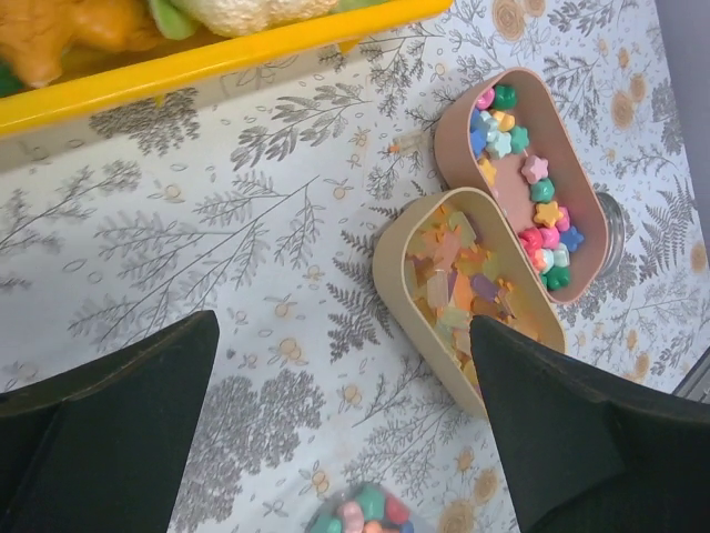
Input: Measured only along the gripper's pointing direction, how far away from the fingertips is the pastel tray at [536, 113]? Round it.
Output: Around 0.24 metres to go.
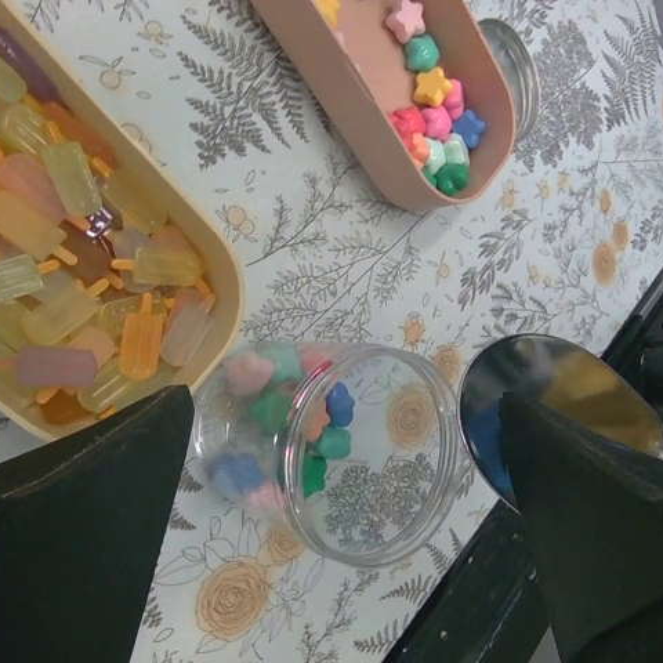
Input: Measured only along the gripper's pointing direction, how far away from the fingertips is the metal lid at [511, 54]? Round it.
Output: Around 0.33 metres to go.
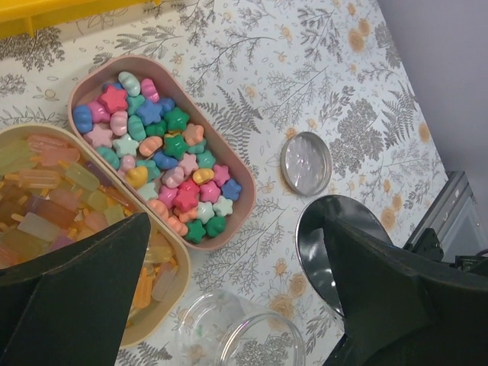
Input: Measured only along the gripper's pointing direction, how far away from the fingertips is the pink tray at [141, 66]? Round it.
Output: Around 0.18 metres to go.
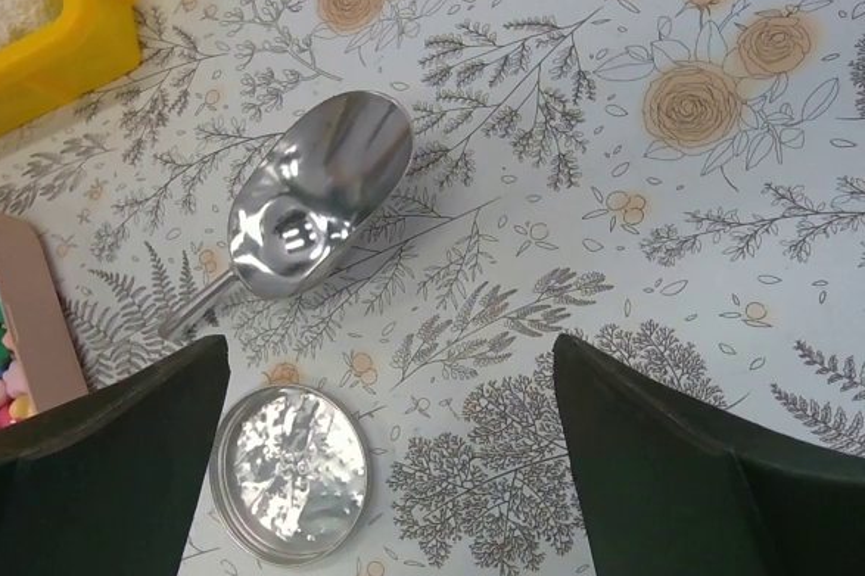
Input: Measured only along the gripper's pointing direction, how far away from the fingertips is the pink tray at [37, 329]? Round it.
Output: Around 0.10 metres to go.
